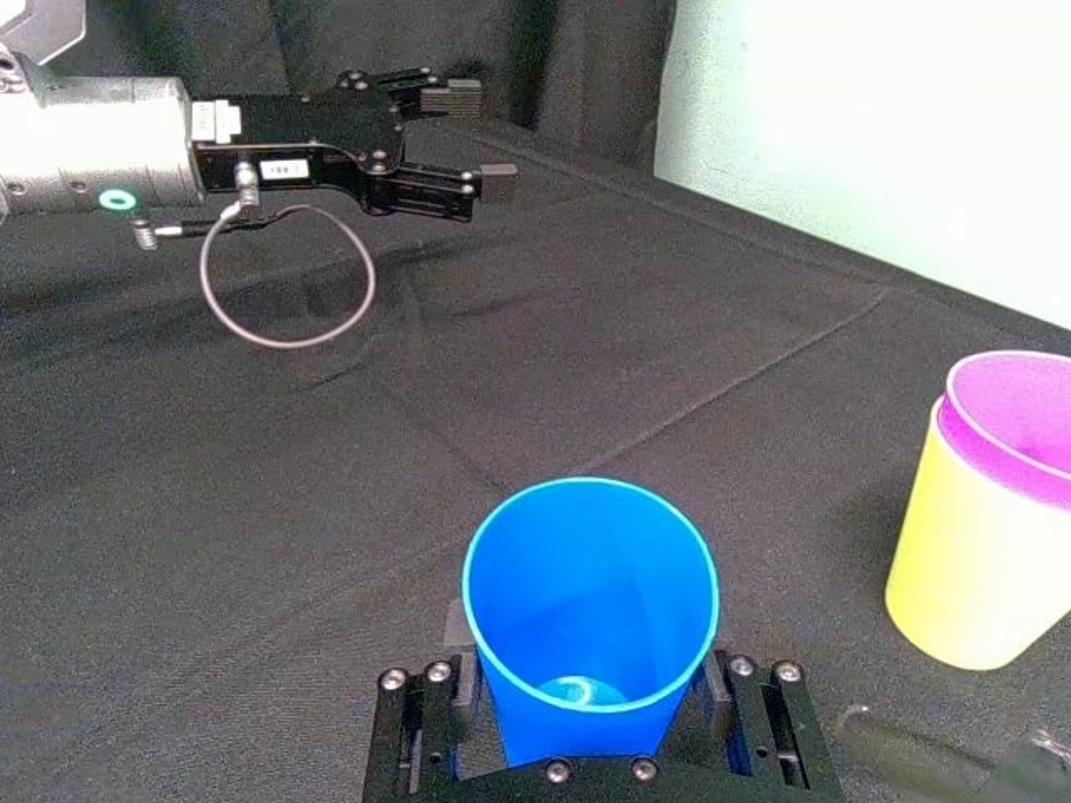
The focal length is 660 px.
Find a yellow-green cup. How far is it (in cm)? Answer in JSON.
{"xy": [978, 577], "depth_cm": 19.5}
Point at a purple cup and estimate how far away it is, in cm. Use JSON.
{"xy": [1013, 404], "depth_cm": 21.2}
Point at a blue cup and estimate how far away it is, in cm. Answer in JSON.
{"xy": [588, 603], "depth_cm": 18.9}
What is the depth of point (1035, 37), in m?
0.56
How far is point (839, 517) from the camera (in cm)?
27.8
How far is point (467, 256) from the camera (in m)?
0.48
